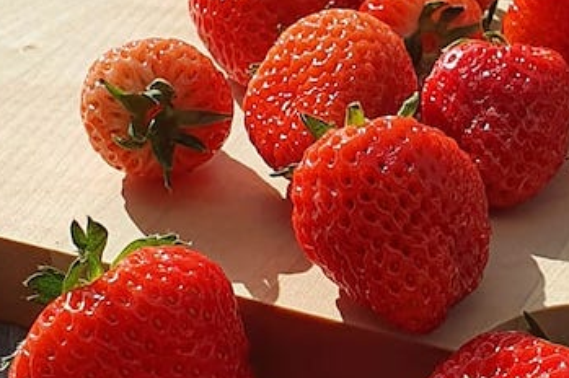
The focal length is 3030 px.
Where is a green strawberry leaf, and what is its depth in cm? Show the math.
Position in the image: (87, 261)
Edge pixels: (28, 289), (168, 230)
Span in pixels = sqrt((168 - 28)^2 + (289 - 230)^2) = 152 px
Actual span ≈ 2.3 cm
Distance = focal length * actual span / span in pixels = 3030 * 2.3 / 152 = 45.8 cm
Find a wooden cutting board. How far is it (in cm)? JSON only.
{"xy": [548, 246], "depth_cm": 50.3}
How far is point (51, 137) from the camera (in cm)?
54.4
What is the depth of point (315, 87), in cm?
50.5
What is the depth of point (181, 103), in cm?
51.2
